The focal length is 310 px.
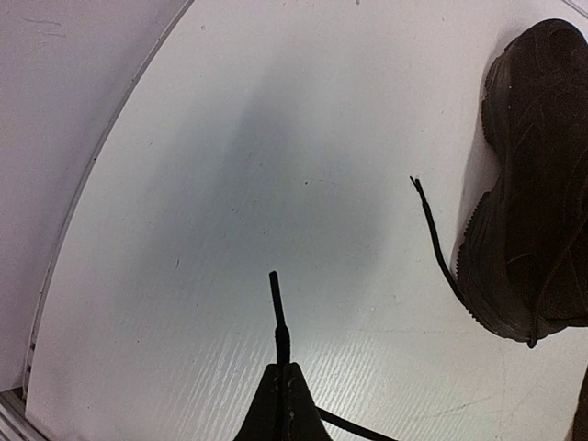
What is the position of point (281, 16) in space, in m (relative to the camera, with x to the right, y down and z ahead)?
(-0.004, -0.179, 0.245)

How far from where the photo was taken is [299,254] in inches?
8.24

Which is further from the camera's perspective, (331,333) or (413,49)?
(413,49)

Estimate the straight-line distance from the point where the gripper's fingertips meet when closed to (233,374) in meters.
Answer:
0.13

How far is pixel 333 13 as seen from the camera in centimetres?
24.2

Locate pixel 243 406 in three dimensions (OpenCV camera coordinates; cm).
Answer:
(-3.0, 13.7, 19.4)

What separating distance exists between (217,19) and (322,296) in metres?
0.26

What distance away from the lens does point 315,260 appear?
20.8cm

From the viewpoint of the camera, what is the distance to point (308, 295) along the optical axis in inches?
8.04

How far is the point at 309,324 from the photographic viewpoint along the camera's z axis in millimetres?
201

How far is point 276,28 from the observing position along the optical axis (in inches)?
9.57

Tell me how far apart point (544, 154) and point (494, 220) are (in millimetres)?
51

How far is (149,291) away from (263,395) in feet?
0.56

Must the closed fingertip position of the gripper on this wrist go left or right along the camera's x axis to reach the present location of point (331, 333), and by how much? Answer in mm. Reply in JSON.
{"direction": "right", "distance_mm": 30}

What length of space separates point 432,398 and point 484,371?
0.05 meters

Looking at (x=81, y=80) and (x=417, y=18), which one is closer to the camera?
(x=81, y=80)

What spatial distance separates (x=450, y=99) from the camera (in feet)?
0.72

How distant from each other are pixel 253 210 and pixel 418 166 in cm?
12.4

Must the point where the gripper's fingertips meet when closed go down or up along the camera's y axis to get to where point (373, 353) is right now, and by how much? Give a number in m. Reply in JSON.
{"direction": "down", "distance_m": 0.043}

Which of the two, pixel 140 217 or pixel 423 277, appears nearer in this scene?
pixel 423 277

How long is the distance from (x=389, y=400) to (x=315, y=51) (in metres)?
0.28

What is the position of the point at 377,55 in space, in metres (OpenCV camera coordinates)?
(0.076, -0.133, 0.232)

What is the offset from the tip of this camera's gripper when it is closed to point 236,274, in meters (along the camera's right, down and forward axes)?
(-0.034, -0.011, 0.116)

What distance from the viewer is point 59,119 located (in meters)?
0.20

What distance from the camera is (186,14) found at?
25.5 centimetres
